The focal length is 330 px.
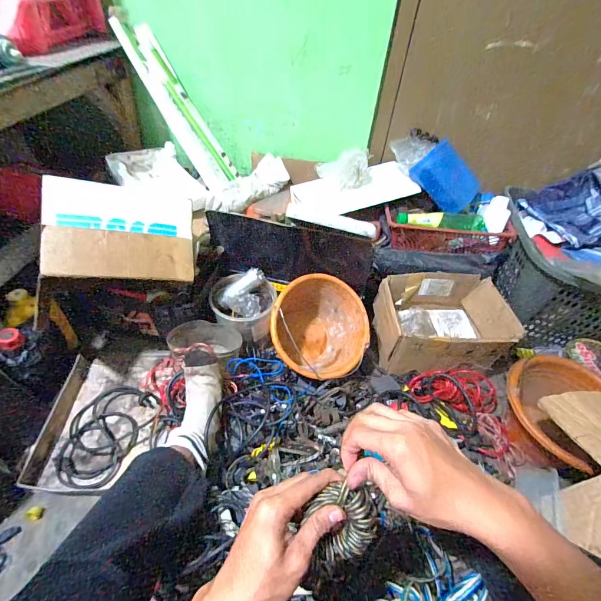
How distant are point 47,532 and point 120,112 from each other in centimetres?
100.7

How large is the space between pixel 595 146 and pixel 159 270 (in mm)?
1150

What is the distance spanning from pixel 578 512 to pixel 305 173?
0.98 m

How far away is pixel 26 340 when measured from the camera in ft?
2.28

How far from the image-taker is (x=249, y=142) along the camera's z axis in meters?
1.04

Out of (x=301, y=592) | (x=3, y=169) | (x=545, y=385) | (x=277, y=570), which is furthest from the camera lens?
(x=545, y=385)

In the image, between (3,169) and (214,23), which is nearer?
(3,169)

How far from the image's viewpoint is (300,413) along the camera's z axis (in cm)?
74.9

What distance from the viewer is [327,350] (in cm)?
92.7

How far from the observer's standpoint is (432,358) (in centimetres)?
81.0

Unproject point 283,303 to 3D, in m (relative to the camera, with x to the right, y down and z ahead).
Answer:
(-0.041, 0.006, 0.785)

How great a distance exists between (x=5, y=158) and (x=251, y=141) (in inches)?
23.99

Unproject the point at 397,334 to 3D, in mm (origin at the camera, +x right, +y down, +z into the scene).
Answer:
(227, 81, 780)

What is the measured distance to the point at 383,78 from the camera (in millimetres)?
881

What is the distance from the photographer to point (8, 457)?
65.4 centimetres

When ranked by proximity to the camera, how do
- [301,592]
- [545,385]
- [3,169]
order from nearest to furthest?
[301,592]
[3,169]
[545,385]

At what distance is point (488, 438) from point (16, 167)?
1199 millimetres

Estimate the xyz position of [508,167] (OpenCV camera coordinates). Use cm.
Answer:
(58.8, -37.8, 94.5)

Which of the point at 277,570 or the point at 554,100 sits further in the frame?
the point at 554,100

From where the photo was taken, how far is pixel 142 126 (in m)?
1.01

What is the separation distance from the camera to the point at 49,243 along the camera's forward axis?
59.2cm

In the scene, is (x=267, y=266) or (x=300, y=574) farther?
(x=267, y=266)

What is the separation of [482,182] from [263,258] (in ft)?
2.27
